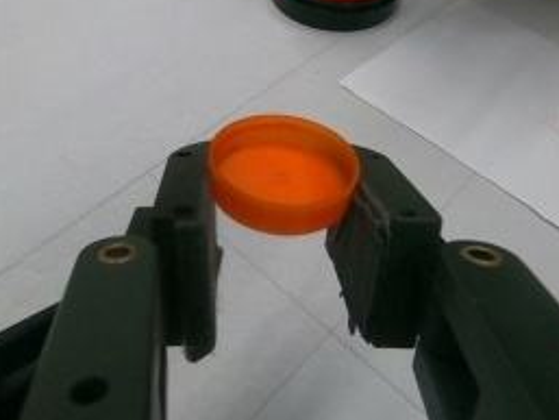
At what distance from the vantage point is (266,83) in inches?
8.58

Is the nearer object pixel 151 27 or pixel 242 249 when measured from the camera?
pixel 242 249

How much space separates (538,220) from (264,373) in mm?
120

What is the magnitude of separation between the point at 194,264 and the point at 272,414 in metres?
0.074

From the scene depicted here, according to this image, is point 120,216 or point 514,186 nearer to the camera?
point 120,216

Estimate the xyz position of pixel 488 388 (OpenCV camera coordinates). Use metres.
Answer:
(0.027, 0.023, 0.063)

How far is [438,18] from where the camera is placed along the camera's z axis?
0.258m

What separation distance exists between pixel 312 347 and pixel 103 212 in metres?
0.089

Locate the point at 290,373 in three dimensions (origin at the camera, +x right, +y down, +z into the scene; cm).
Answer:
(0.3, 5.0, 14.2)

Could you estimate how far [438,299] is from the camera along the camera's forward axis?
0.262 ft

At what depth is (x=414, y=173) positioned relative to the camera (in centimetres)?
19.3

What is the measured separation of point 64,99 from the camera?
202 millimetres

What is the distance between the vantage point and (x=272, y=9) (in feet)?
0.826

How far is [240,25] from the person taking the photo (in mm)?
242

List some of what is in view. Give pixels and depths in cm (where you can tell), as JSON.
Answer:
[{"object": "orange round cap", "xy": [281, 173]}, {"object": "white paper sheet", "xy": [540, 131], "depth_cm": 21.4}]

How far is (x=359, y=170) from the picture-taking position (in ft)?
0.331

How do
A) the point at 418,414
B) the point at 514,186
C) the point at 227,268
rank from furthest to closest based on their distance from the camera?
the point at 514,186 > the point at 227,268 > the point at 418,414

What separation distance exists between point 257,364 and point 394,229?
79 millimetres
